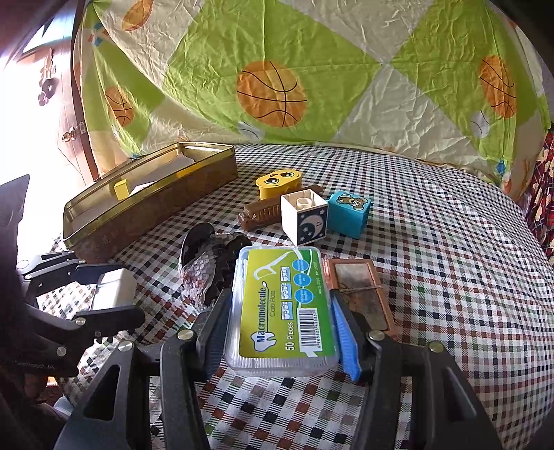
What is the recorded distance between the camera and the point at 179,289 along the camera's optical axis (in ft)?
0.53

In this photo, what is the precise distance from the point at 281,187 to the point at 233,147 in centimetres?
13.0

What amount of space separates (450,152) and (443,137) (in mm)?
39

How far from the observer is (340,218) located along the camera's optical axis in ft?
0.65

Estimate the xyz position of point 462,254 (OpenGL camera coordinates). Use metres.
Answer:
(0.199, -0.018, -0.168)

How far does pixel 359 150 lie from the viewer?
16.52 inches

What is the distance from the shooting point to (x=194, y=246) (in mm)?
151

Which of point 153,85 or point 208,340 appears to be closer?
point 208,340

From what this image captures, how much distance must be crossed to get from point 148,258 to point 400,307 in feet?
0.76

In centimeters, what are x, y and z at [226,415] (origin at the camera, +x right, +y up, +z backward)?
(-3.0, -9.9, -8.6)

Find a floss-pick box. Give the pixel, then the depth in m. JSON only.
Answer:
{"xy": [280, 305], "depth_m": 0.100}

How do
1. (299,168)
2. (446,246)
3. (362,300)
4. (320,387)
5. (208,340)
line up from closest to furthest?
(208,340), (320,387), (362,300), (446,246), (299,168)

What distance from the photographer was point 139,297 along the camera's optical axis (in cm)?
15.1

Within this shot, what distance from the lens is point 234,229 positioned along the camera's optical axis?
0.22 metres

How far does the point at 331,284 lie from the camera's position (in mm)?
139

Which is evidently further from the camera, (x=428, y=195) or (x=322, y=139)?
(x=322, y=139)

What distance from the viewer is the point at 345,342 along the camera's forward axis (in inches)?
3.16

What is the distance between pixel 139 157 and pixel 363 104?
67.0 cm
